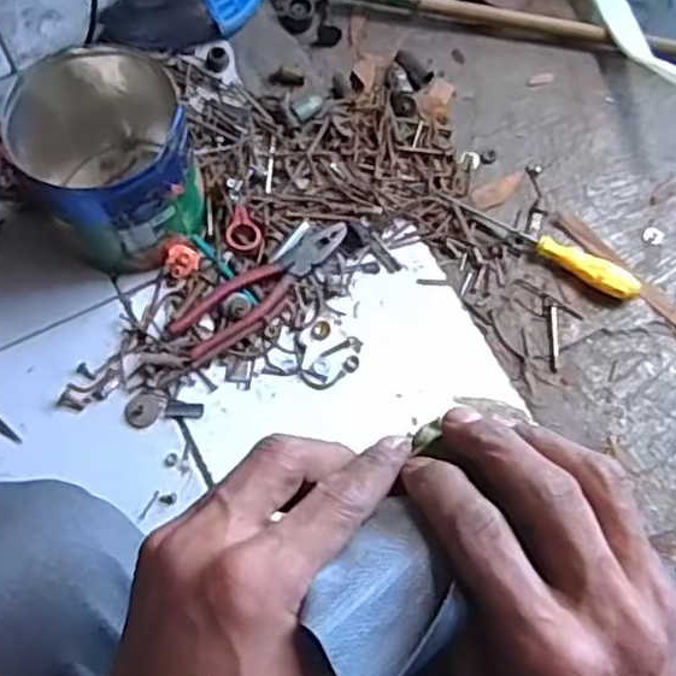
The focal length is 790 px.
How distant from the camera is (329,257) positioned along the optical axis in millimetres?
775

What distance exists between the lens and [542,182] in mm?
839

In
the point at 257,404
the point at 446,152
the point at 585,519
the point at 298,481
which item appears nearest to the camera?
the point at 585,519

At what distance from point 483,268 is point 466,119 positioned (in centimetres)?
17.9

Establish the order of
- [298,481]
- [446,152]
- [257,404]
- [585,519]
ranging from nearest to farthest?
1. [585,519]
2. [298,481]
3. [257,404]
4. [446,152]

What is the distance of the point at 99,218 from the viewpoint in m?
0.690

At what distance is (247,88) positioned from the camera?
0.853 meters

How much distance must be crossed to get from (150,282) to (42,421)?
16.3 centimetres

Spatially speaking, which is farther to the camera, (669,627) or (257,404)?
(257,404)

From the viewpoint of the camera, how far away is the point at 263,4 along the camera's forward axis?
0.898 metres

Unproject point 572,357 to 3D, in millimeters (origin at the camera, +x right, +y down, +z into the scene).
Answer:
(229, 19, 769)

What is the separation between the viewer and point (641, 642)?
0.808 ft

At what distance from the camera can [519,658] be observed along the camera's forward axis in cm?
25.1

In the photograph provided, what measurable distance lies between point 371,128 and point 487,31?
0.194 meters

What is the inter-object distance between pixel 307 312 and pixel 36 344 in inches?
10.16

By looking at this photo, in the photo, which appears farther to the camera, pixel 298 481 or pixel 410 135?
pixel 410 135

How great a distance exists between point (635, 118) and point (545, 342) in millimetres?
291

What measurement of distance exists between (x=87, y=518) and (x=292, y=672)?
155mm

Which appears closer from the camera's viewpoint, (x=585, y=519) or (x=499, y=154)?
(x=585, y=519)

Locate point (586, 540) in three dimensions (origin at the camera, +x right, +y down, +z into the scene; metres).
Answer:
(0.081, 0.066, 0.257)

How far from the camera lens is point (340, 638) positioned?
255mm

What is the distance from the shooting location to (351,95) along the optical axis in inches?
33.77

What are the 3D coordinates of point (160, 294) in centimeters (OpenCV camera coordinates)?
(-17.1, -4.2, 76.4)
